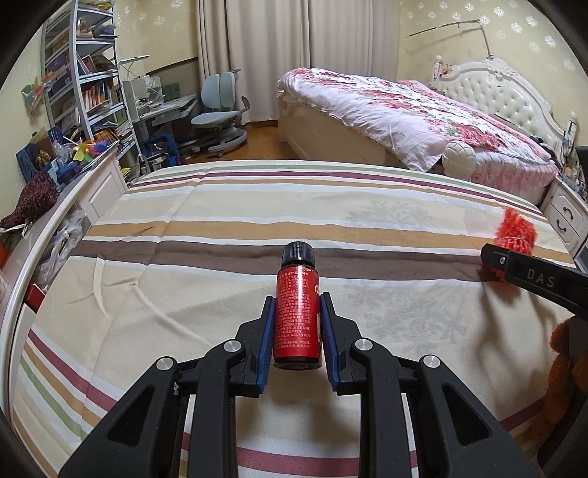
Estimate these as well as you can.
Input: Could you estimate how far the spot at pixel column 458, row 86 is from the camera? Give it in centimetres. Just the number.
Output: 154.1
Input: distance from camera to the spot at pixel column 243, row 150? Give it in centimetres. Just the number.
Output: 191.3
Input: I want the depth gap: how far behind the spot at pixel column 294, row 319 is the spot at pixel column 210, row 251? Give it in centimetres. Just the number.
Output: 8.3
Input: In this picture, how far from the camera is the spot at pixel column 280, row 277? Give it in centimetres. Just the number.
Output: 11.9
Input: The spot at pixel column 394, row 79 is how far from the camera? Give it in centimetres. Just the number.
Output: 223.5
